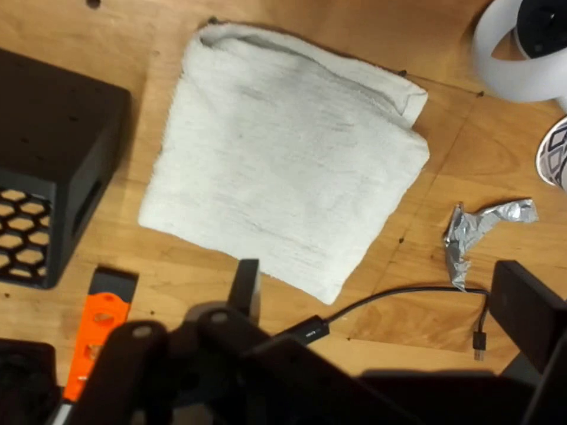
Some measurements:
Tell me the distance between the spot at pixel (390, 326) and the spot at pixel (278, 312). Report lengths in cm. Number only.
13.4
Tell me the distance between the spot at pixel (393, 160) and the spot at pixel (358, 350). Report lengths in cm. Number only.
27.5
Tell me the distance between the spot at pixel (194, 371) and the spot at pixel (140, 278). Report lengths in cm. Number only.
34.4
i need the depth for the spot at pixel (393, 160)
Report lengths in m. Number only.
0.346
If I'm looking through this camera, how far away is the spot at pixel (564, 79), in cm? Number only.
26.7
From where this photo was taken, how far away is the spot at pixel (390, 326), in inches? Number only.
19.7
